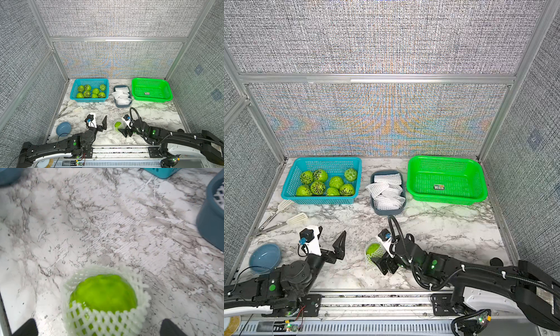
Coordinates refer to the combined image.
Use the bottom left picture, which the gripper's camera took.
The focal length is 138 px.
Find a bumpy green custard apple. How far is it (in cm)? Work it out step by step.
Pixel: (103, 292)
Edges: (75, 288), (136, 297)
Apparent span = √((136 − 75)² + (297 − 288)²) = 62 px
Physical span ≈ 6.3 cm
Distance = focal length × physical span / apparent span = 138 × 6.3 / 62 = 14.0 cm
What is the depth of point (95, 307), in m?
0.13
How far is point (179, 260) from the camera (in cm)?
22.1
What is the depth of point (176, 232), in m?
0.25
